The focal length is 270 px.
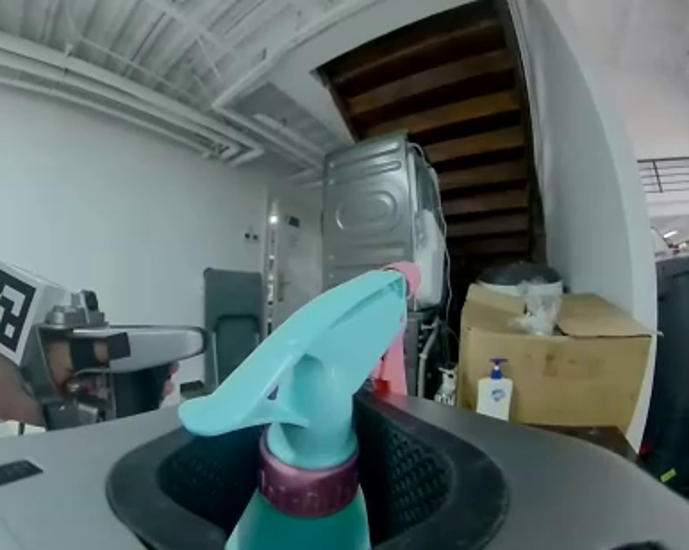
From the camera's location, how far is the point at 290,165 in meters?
3.057

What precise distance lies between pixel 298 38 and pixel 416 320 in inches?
63.35

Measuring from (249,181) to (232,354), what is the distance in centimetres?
173.4

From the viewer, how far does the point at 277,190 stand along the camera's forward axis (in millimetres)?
2957

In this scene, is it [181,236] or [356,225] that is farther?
[181,236]

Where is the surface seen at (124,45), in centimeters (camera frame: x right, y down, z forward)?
(-147.5, -154.7, 110.8)

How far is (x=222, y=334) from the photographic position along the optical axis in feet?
6.944

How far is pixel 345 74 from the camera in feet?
5.086

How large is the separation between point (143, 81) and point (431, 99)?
7.225 feet

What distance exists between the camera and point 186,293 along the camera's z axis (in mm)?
2017

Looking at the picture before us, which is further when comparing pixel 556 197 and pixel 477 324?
pixel 556 197

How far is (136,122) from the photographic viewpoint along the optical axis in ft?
4.847

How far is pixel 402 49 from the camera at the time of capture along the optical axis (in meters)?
1.338

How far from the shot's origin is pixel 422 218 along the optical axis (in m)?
1.230

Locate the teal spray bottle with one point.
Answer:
(295, 547)

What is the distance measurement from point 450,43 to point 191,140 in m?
2.089

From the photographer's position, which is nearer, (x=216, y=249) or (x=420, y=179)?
(x=420, y=179)

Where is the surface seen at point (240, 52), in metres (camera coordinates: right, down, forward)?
(-0.693, -1.517, 1.417)
